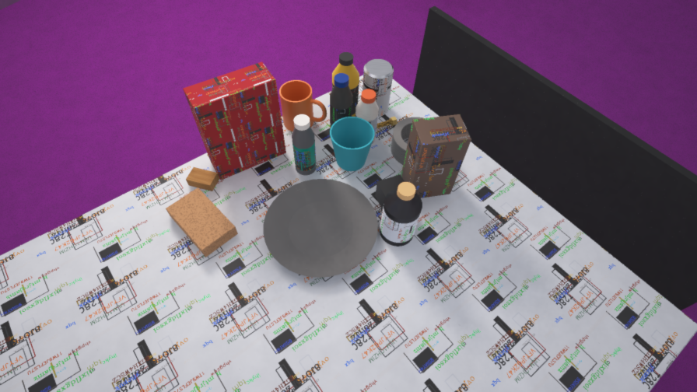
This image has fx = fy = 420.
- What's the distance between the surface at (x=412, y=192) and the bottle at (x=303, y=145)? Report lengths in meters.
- That's roughly 0.25 m.
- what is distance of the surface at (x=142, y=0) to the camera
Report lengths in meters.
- Roughly 2.44 m.
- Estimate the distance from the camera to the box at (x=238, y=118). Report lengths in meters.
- I'd say 0.78 m.
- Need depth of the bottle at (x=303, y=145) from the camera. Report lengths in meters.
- Somewhere near 0.82 m.
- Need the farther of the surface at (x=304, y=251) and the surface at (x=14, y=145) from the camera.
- The surface at (x=14, y=145) is more distant.
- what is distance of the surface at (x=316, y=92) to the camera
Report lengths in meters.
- It's 2.03 m away.
